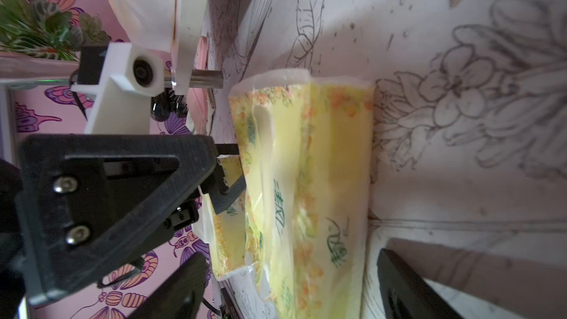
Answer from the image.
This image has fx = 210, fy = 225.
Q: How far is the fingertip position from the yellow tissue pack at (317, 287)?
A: The yellow tissue pack at (317, 287) is 1.4cm away.
